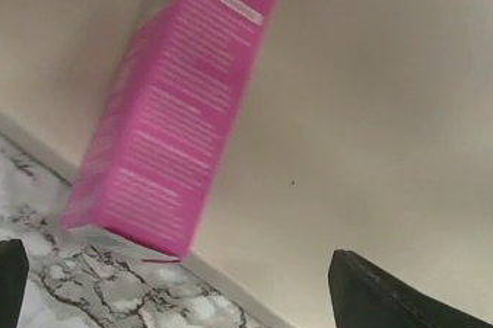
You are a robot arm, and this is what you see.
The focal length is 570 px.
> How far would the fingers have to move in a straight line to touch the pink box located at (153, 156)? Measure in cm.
3.6 centimetres.
